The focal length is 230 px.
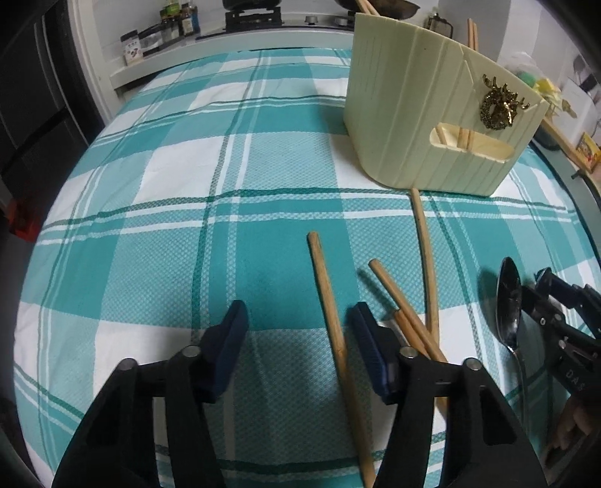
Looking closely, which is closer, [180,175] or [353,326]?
[353,326]

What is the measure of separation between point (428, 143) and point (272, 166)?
120 millimetres

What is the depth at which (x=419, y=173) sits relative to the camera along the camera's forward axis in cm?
15.1

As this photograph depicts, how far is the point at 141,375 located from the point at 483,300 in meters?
0.198

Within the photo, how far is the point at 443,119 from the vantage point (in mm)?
108

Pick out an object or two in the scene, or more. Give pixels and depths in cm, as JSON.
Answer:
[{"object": "cream utensil holder", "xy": [424, 124], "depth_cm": 11.5}]

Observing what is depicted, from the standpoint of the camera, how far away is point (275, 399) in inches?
3.81

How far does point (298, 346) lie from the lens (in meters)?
0.112

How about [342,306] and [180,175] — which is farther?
[180,175]

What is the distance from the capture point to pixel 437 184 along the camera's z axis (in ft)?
0.525

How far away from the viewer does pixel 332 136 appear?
20.1 cm

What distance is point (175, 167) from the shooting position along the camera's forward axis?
0.180m

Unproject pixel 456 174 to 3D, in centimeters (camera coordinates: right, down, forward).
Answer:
(12.8, -6.0, 14.9)

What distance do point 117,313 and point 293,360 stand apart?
119mm

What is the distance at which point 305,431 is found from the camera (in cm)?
8.9

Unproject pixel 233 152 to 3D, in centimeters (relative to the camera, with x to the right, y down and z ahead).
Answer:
(-5.8, -8.5, 18.8)

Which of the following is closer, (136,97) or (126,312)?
(126,312)

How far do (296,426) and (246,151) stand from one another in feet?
0.673
